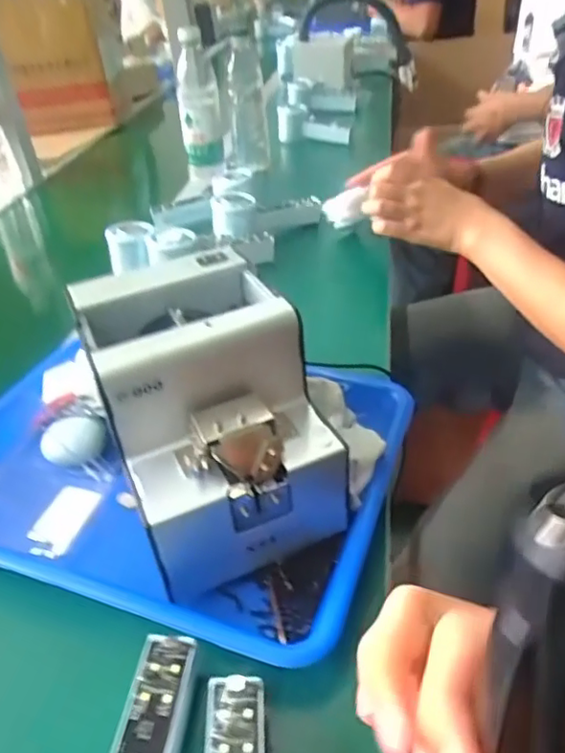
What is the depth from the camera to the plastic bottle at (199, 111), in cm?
91.1
